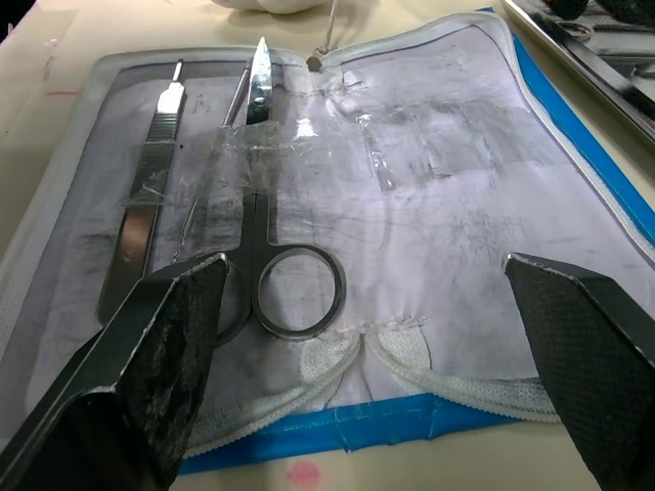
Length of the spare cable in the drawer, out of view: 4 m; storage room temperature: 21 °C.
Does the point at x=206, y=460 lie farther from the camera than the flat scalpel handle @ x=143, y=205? nope
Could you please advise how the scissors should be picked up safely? By the finger loops, blades closed.
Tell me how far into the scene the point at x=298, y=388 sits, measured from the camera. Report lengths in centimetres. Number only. 8.2
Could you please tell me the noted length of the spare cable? 4 m
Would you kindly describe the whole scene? An open zippered case with a greyish lining and blue edging lies on a pale surface, holding scissors and slim metal tools under a clear plastic strap. Two dark gripper jaws reach in from the lower corners, and part of a metal tray with more items shows at the upper right.
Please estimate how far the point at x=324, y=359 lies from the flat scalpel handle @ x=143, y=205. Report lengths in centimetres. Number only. 6.8
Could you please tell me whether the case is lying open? Yes, the case is lying open.
